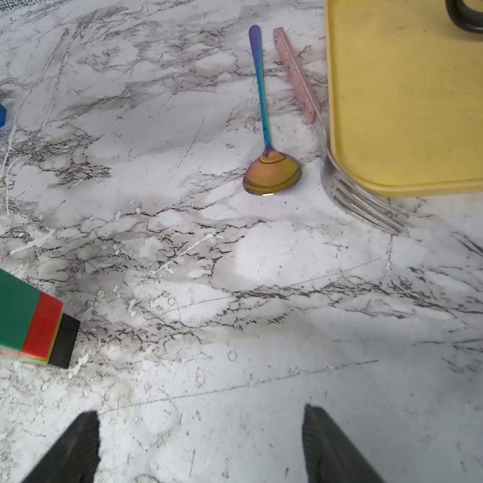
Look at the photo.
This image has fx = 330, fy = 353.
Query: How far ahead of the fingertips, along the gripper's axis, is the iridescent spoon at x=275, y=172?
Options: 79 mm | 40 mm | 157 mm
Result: 157 mm
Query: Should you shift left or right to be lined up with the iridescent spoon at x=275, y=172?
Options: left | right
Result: right
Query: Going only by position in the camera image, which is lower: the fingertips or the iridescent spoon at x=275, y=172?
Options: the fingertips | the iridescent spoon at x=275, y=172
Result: the fingertips
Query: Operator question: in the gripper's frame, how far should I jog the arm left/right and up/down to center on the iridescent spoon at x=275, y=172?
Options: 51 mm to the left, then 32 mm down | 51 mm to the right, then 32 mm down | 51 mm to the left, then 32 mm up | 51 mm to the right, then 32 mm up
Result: 51 mm to the right, then 32 mm up
